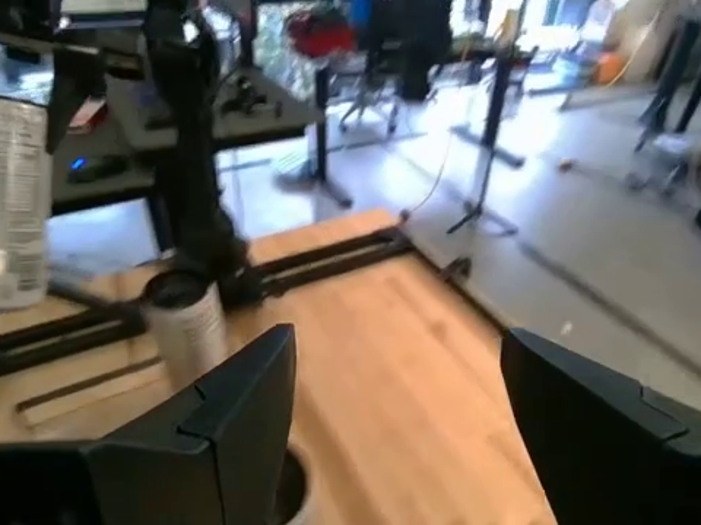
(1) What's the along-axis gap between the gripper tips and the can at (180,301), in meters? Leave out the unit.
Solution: 0.247
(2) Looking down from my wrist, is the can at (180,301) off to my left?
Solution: Yep
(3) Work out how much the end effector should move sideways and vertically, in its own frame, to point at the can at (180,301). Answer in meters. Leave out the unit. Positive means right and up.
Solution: [-0.160, -0.106]
